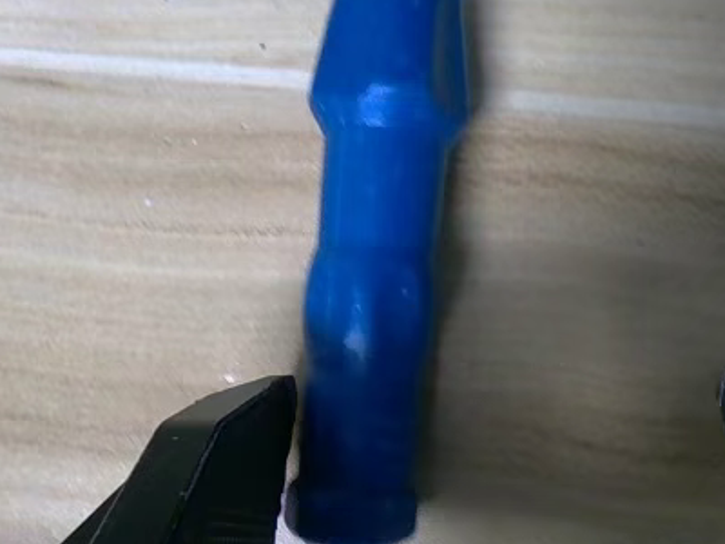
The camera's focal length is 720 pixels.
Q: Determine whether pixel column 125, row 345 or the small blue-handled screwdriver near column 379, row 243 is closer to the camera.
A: The small blue-handled screwdriver near column 379, row 243.
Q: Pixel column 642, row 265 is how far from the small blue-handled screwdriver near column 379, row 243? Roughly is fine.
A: 45 millimeters.
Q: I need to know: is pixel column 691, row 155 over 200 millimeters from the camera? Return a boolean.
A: False
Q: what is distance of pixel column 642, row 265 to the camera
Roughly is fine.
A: 113 millimeters.
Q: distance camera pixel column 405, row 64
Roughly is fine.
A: 103 millimeters.
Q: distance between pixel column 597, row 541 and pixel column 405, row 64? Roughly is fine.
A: 77 millimeters.
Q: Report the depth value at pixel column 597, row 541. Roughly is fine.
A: 105 millimeters.
